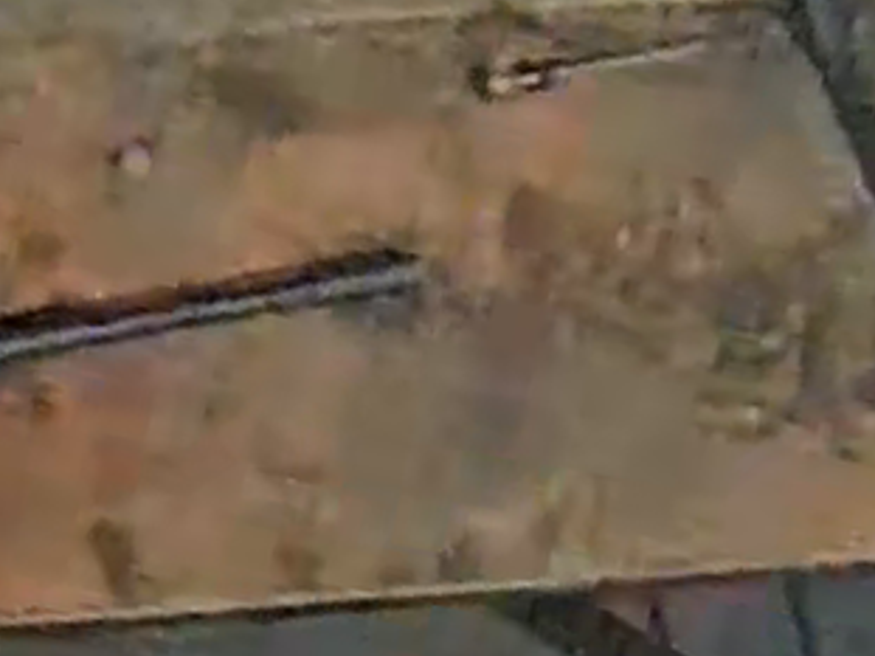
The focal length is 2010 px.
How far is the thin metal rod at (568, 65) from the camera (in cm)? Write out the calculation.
Endpoints: (472, 88), (703, 33)
Physical size ≈ 7.6 cm
Apparent size = √((703 - 472)² + (88 - 33)²) = 237 px
Distance = focal length · physical size / apparent size = 2010 · 7.6 / 237 = 64.5 cm
